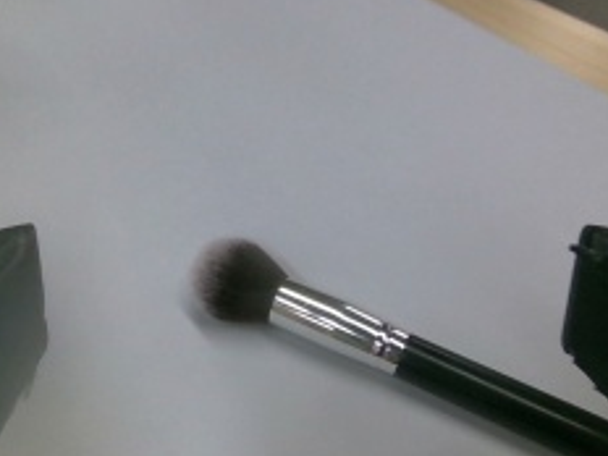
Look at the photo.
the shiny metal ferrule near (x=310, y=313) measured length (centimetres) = 4.9
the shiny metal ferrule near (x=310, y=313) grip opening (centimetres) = 1.8
